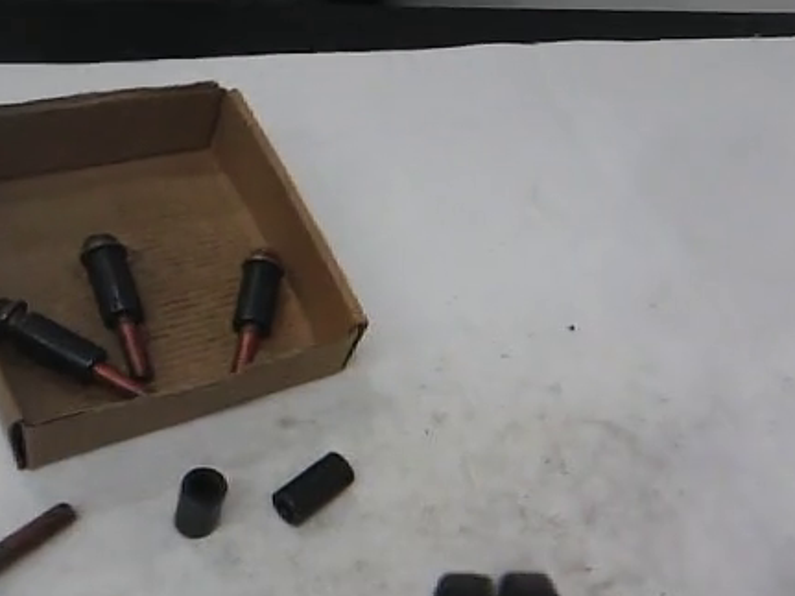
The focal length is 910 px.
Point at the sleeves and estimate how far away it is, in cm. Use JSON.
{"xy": [312, 489], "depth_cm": 39.6}
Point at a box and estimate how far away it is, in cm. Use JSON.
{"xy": [189, 405], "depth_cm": 39.3}
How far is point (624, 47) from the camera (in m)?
0.672
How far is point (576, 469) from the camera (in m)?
0.468
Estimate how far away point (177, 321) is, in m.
0.429
